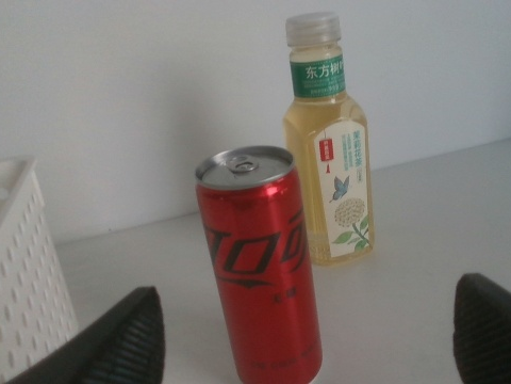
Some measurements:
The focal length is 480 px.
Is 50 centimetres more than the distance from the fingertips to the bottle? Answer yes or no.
Yes
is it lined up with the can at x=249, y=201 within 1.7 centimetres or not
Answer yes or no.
No
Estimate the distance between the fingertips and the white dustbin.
18.3 centimetres
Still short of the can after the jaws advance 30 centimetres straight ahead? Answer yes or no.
No
